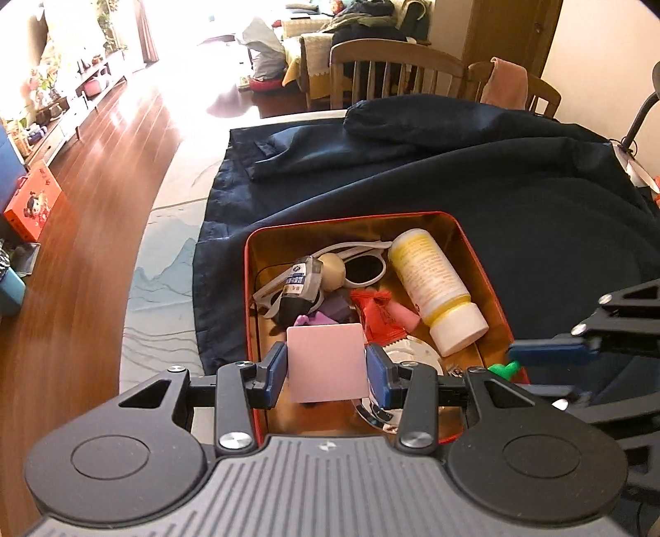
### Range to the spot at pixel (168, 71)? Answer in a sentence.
The camera is 108.6 inches from the spot at pixel (168, 71).

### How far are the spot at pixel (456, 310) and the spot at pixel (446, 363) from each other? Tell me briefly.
Just about 1.9 inches.

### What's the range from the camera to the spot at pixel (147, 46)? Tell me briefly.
Depth: 105.7 inches.

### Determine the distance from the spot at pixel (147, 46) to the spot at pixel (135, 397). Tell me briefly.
Around 181.2 inches, point to point.

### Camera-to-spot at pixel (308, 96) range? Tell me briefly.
Depth: 67.8 inches.

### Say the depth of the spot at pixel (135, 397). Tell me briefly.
2.8 inches, roughly.

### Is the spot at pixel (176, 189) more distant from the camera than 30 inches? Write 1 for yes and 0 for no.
0

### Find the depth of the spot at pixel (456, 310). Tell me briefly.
8.4 inches.

